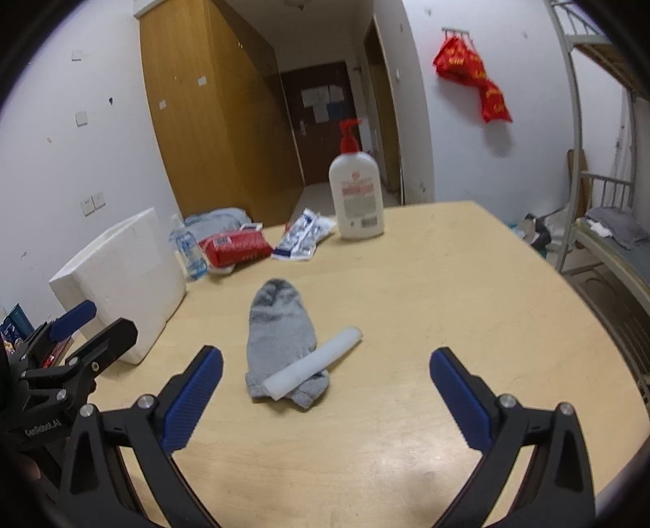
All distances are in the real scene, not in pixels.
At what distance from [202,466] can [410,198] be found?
2.28m

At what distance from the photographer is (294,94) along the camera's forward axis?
312.8cm

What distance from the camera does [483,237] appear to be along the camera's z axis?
0.36m

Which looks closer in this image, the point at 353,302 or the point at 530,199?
the point at 353,302

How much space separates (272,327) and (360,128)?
3987 millimetres

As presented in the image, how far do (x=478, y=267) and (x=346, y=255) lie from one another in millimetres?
202

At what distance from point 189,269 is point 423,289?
397 mm

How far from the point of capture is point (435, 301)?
268 mm

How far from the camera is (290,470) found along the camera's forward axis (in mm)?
145

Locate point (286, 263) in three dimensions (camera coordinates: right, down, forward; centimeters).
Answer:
(-6.5, -2.1, 40.6)

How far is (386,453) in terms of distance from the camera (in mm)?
145

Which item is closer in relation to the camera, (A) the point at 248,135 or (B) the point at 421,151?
(B) the point at 421,151

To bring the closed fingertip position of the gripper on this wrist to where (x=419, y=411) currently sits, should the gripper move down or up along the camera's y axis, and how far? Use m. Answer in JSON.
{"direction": "down", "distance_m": 0.071}

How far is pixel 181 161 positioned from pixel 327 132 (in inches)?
107.04

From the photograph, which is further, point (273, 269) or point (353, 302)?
point (273, 269)

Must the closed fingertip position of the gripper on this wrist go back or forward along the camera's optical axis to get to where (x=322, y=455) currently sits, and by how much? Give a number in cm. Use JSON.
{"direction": "forward", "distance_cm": 2.4}

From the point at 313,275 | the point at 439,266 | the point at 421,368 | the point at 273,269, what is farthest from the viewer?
the point at 273,269

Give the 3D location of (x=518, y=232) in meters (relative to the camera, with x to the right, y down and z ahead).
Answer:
(1.384, -0.313, 1.375)

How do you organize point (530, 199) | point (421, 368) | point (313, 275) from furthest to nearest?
point (530, 199), point (313, 275), point (421, 368)

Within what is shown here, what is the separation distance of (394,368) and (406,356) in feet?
0.06

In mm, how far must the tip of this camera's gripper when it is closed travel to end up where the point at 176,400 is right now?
81

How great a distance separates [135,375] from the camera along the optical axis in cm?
24.4

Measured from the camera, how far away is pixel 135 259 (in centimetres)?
27.3

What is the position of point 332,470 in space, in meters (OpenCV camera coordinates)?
(0.005, 0.142, 0.141)

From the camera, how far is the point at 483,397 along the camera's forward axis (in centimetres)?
6.6

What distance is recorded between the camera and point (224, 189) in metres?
1.58

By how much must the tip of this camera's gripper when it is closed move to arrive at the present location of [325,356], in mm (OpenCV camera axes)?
(-1, 35, 86)
